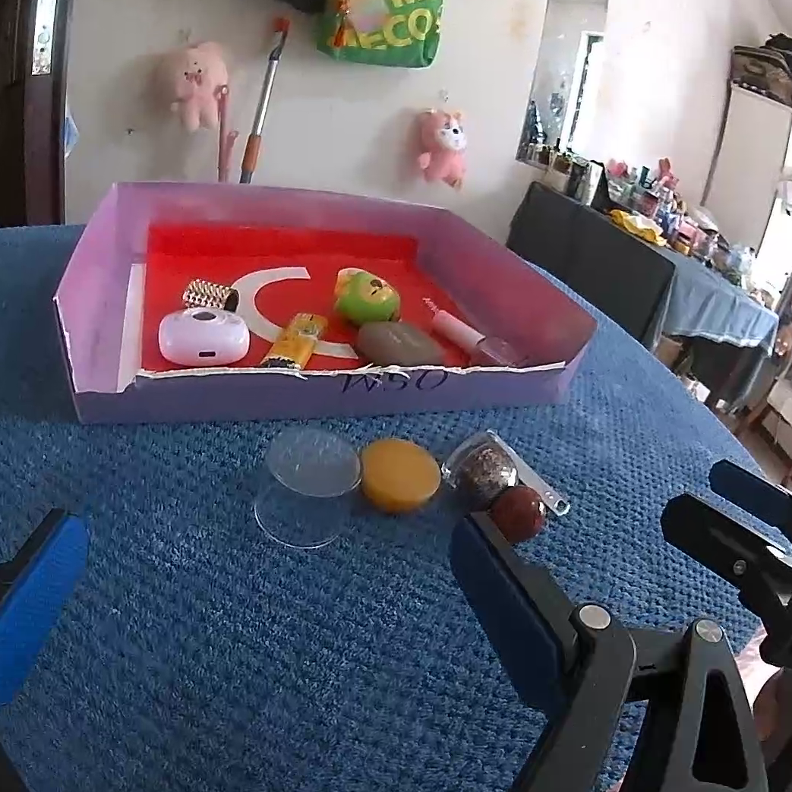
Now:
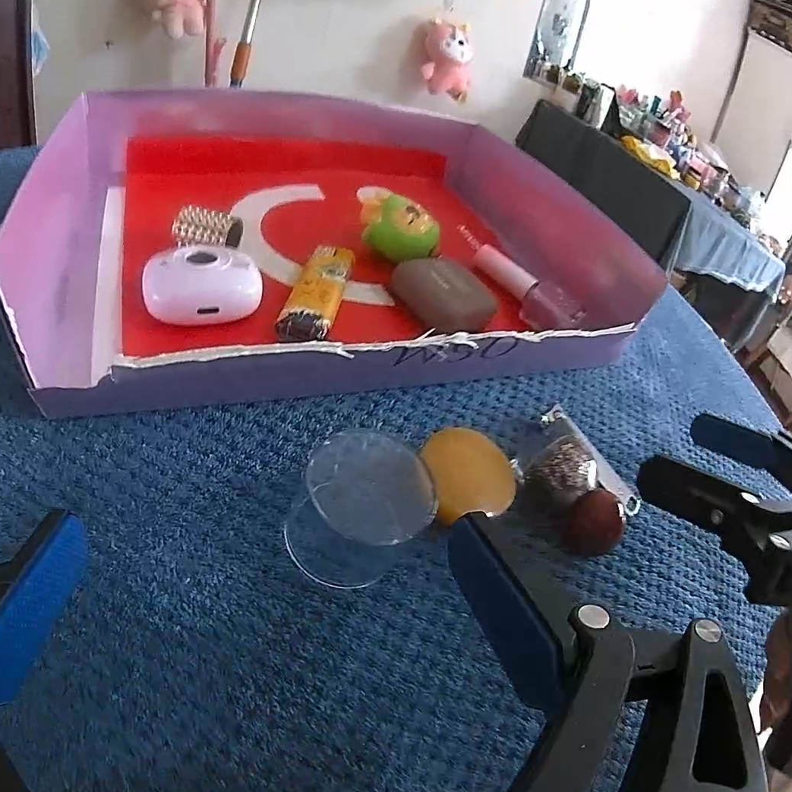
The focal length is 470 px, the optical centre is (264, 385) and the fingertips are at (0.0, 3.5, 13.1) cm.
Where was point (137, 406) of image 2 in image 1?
[150, 418]
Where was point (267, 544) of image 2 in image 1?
[241, 513]
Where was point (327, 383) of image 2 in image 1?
[294, 406]
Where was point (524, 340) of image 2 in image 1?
[452, 373]
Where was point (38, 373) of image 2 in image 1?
[79, 383]
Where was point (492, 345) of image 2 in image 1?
[424, 376]
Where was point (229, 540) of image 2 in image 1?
[212, 509]
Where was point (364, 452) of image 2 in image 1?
[315, 445]
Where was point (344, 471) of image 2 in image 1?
[295, 452]
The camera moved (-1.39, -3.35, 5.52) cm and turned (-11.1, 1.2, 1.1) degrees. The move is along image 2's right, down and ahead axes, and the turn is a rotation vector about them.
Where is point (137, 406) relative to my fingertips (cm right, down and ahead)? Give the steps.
In image 1: (150, 418)
Lens distortion: small
Corrected for the turn = (150, 418) rotated by (11.1, -1.2, -1.1) degrees = (139, 329)
Parallax in y = 329 − 406 = -77 px
Pixels from centre = 329 − 385 = -56 px
Depth = (focal length × move down − pixels from centre × move ahead) / parallax = (470 × (-3.35) − (-56) × 5.52) / (-77) = (-1574.5 − (-309.12)) / (-77) = -1265.38 / (-77) = 16.4 cm
Right of the camera = (x − centre x) × depth / focal length = (137 − 264) × 16.4 / 470 = -4.4 cm
Down from the camera = (y − centre y) × depth / focal length = (406 − 385) × 16.4 / 470 = 0.7 cm
From the fingertips = (right, down, depth) − fingertips = (-4.4, 0.7, 16.4) − (0.0, 3.5, 13.1) = (-4.4, -2.8, 3.3) cm
Between the fingers? no
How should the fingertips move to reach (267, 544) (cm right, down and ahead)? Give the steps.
In image 1: (241, 513)
Lens distortion: small
Corrected for the turn = (241, 513) rotated by (11.1, -1.2, -1.1) degrees = (234, 420)
Parallax in y = 420 − 544 = -124 px
Pixels from centre = 420 − 385 = 35 px
Depth = (focal length × move down − pixels from centre × move ahead) / parallax = (470 × (-3.35) − 35 × 5.52) / (-124) = (-1574.5 − 193.2) / (-124) = -1767.7 / (-124) = 14.3 cm
Right of the camera ≈ 0.1 cm
Down from the camera ≈ 5.0 cm
From the fingertips = (right, down, depth) − fingertips = (0.1, 5.0, 14.3) − (0.0, 3.5, 13.1) = (0.1, 1.5, 1.2) cm
Between the fingers? maybe
